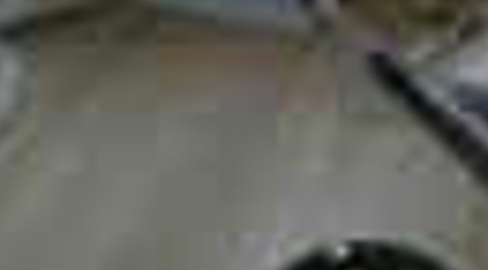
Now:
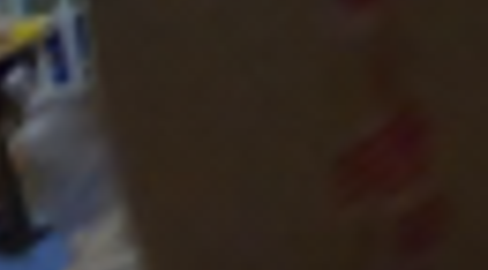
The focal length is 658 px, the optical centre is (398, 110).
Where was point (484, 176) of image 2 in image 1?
out of view
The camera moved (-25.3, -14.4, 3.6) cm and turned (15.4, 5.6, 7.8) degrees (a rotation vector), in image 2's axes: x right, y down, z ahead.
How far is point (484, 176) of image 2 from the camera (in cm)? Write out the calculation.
Match in image 1: out of view, so can't triangulate
Depth ≈ 49.3 cm
